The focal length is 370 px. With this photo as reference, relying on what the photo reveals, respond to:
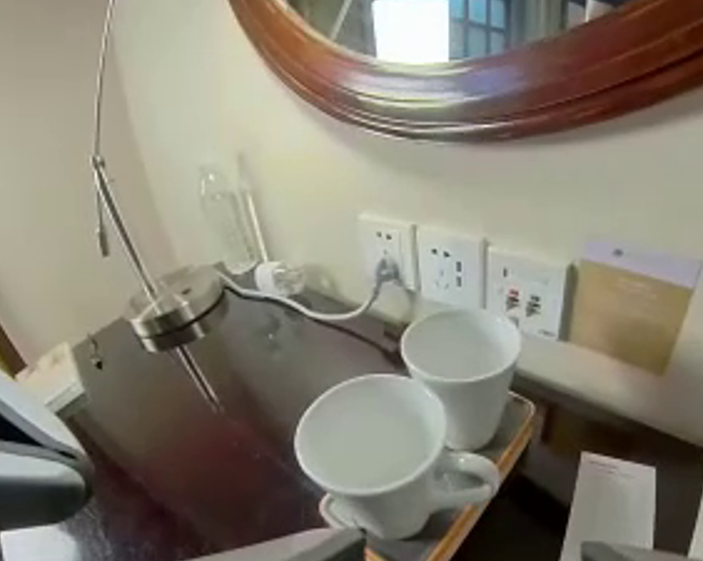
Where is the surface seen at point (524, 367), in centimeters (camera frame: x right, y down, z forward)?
(19.1, 9.6, 38.0)

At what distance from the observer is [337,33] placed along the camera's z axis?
396mm

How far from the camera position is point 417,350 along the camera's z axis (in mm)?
262

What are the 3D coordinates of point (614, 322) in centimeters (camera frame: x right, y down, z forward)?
(23.2, 3.2, 27.9)

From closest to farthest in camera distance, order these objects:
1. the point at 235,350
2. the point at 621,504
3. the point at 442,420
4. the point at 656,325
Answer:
the point at 442,420, the point at 621,504, the point at 656,325, the point at 235,350

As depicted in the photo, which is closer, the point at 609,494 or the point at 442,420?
the point at 442,420

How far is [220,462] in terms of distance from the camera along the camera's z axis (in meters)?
0.366

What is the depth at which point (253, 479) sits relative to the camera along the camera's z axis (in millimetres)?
337

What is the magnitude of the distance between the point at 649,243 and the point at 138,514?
52.7 centimetres

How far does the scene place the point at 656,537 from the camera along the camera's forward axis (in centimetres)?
17.7

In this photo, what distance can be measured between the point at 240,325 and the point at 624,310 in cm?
52.7

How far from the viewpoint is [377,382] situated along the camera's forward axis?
228 mm

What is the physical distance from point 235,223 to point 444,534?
2.126 feet

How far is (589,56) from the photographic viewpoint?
210 millimetres

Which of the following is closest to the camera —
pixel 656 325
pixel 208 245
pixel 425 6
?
pixel 656 325

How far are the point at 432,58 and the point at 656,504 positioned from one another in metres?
0.434

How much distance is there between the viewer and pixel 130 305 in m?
0.686

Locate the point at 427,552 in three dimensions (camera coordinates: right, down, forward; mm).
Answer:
(40, 176, 203)

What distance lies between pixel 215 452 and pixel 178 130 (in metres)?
0.767

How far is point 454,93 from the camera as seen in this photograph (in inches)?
12.02

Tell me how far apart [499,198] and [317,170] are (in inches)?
11.04

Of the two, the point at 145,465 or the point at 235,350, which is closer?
the point at 145,465
